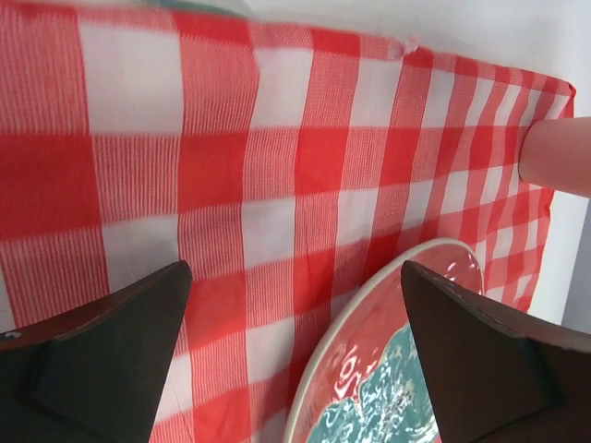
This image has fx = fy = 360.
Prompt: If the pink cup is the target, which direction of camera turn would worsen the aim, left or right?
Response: left

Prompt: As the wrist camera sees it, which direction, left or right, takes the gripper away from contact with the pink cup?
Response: left

